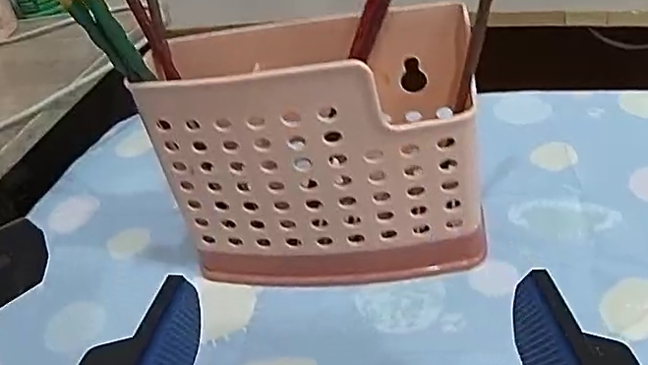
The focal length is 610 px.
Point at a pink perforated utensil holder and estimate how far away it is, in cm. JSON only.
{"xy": [312, 163], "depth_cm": 32.6}
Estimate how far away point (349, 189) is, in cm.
33.3
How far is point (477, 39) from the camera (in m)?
0.325
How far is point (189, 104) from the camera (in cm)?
31.4
